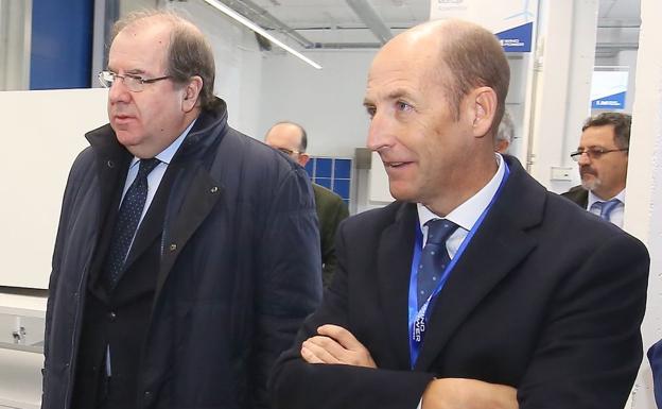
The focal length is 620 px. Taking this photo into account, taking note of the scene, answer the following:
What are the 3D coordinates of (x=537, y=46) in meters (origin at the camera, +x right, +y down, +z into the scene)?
(1.64, -1.26, 4.94)

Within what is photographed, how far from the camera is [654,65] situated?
1.72m

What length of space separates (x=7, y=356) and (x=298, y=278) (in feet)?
7.18

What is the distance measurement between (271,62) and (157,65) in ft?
38.8

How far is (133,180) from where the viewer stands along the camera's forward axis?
1743 millimetres

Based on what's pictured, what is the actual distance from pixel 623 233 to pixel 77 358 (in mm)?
1316

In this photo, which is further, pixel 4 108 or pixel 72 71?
pixel 72 71

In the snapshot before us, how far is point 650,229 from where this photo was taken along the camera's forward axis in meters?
1.70

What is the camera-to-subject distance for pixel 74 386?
5.22 feet

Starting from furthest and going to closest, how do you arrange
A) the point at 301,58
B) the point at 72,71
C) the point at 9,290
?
the point at 301,58 → the point at 72,71 → the point at 9,290

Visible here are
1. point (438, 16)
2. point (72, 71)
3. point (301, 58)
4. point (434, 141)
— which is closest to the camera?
point (434, 141)

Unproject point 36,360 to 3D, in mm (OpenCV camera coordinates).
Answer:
(-1475, 782, 3115)

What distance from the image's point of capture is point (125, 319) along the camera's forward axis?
158 centimetres

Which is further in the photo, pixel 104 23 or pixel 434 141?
pixel 104 23

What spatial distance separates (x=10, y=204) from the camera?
9.75ft

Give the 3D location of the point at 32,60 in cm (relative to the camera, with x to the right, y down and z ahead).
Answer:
(-239, -115, 497)

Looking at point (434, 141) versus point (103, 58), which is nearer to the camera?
point (434, 141)

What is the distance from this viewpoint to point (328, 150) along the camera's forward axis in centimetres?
1284

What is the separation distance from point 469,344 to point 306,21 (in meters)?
10.9

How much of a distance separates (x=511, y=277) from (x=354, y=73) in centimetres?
1210

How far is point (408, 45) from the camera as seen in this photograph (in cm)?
117

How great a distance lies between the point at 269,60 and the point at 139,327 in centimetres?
1208

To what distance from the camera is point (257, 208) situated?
5.53 feet
